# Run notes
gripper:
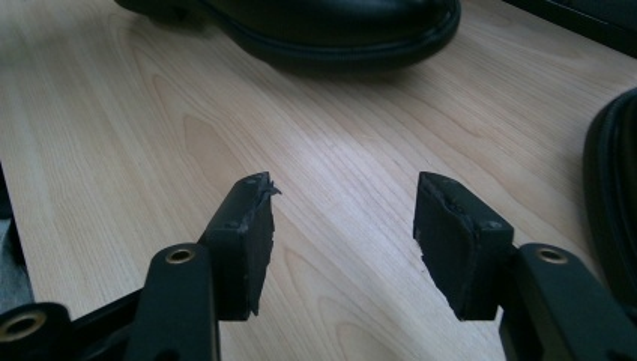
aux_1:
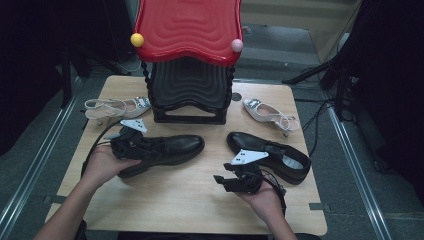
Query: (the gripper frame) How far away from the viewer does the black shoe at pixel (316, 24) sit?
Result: The depth is 0.184m.
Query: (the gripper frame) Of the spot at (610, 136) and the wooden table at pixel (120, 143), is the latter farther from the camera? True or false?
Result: true
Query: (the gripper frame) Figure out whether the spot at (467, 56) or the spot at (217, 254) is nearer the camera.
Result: The nearer one is the spot at (217, 254).
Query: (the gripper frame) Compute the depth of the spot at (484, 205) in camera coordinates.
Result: Its depth is about 0.080m.
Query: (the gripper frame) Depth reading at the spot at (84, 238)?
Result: The spot at (84, 238) sits about 0.198m away.
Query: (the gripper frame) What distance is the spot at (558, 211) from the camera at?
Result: It's 0.165m away.
